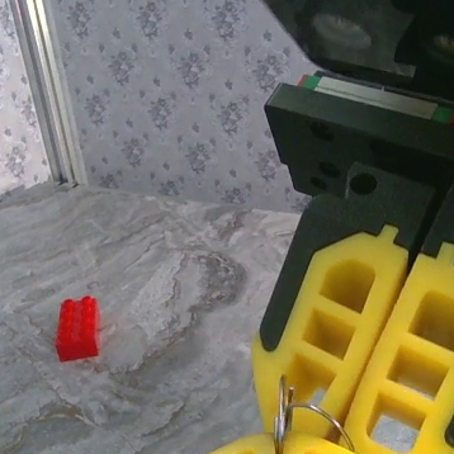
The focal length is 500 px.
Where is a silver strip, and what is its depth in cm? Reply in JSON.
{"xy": [36, 27], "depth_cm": 72.9}
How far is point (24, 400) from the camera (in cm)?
37.7
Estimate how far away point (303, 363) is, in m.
0.115
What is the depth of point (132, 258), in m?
0.567
